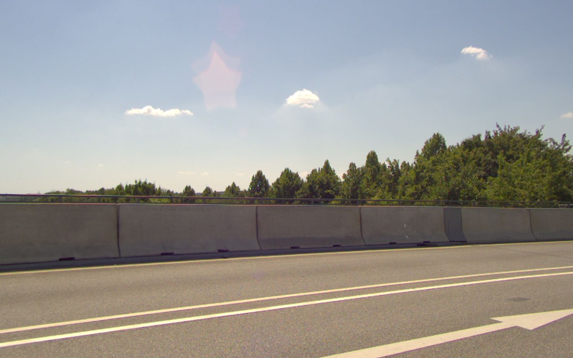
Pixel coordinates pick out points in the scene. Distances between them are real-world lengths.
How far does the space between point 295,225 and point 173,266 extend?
4259 mm

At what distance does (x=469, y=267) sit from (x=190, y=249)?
239 inches

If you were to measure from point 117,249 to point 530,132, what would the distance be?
105 ft

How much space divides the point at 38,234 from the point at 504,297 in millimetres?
8331

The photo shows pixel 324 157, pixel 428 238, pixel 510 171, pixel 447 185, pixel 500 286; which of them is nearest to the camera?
pixel 500 286

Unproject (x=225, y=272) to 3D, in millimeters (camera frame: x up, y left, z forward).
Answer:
(-1661, 1144, 7706)

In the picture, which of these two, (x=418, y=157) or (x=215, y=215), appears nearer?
(x=215, y=215)

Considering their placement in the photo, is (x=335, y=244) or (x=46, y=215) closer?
(x=46, y=215)

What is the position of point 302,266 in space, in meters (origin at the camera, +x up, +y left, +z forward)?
(-1.71, -0.31, 8.54)

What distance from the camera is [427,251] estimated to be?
11.5 metres

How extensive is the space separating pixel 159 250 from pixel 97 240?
4.75 feet

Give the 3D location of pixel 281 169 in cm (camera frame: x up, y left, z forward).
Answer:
(172, 97, 7832)

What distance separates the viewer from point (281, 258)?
377 inches

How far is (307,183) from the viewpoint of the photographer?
208 ft

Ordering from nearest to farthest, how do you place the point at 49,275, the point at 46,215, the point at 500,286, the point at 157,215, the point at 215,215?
1. the point at 49,275
2. the point at 500,286
3. the point at 46,215
4. the point at 157,215
5. the point at 215,215

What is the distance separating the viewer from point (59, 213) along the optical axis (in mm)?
8296

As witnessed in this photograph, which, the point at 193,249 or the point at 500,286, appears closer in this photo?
the point at 500,286

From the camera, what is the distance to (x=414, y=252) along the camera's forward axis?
11.2 meters

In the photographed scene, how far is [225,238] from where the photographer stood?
10.3 metres

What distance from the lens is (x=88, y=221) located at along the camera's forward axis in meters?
8.58

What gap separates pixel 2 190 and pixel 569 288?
1226cm

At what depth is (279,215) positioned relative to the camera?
446 inches

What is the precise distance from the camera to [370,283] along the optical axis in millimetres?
7183
